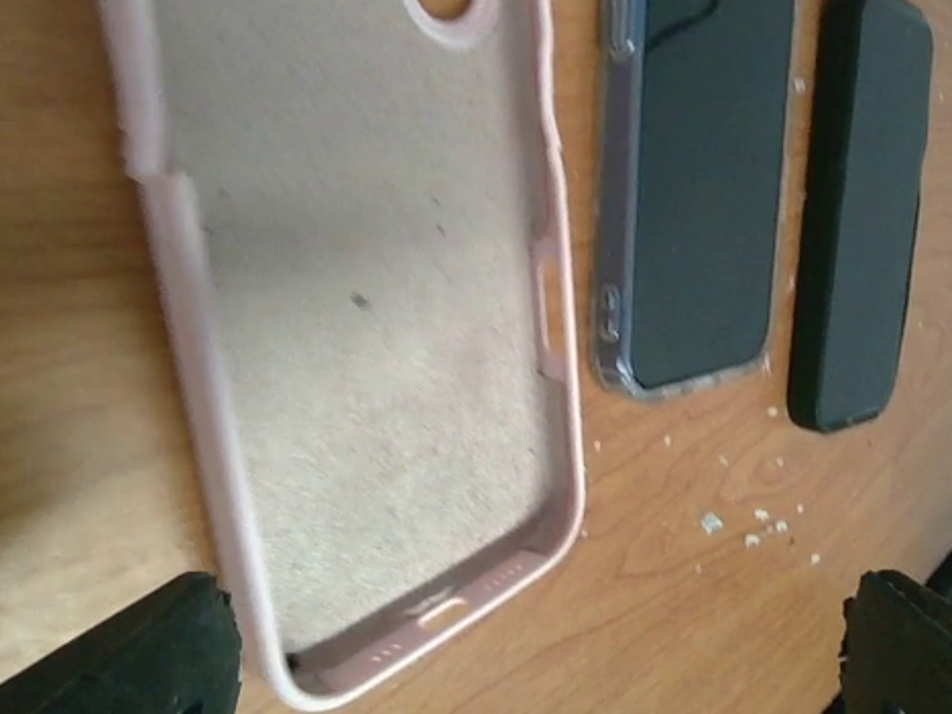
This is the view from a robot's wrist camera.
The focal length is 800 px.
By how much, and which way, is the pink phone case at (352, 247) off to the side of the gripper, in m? 0.032 meters left
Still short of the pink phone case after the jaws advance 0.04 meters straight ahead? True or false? True
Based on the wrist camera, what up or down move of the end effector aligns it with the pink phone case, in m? 0.027 meters up
